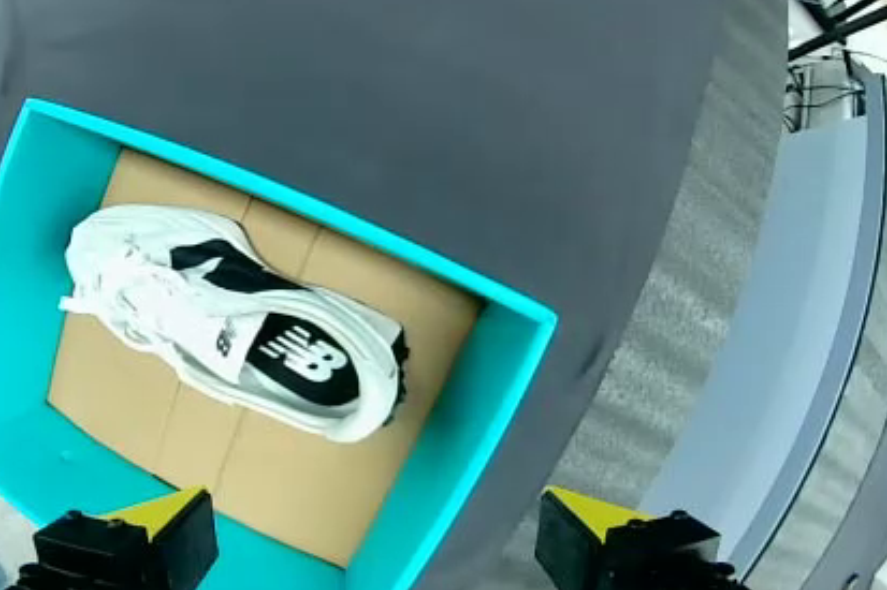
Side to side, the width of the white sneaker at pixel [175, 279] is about 0.092m.
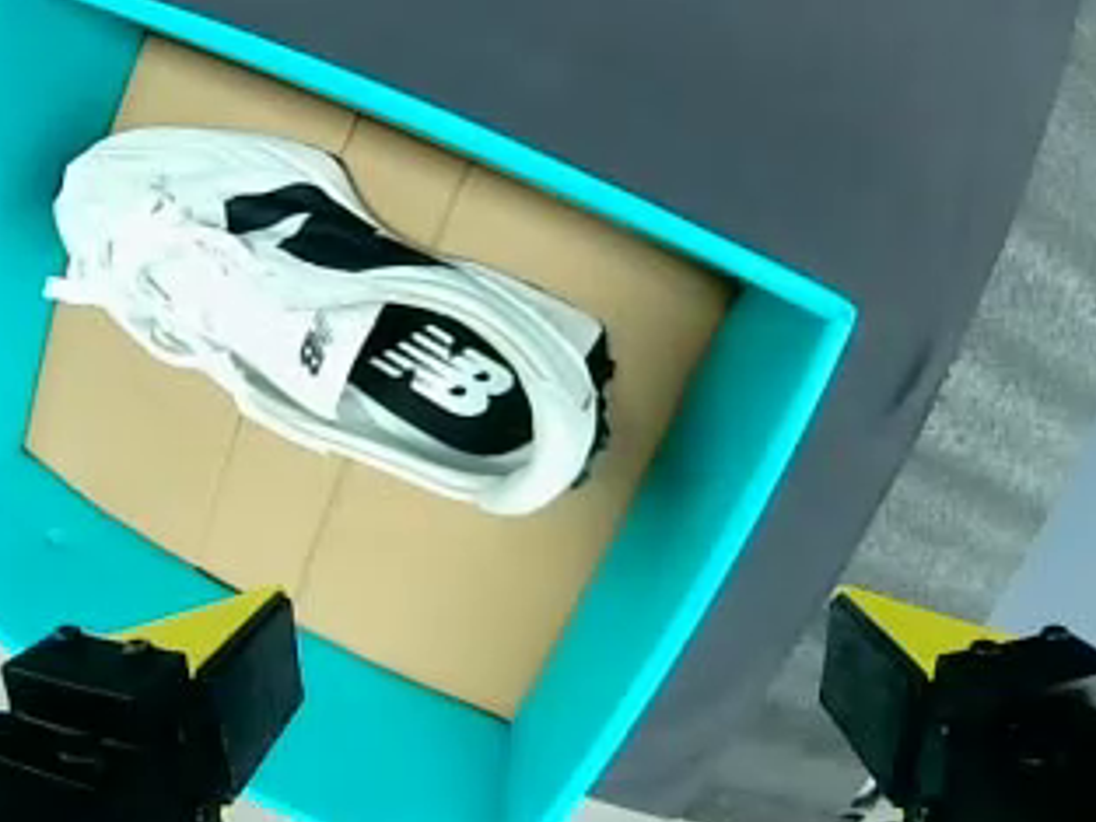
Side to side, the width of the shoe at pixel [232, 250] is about 0.092m.
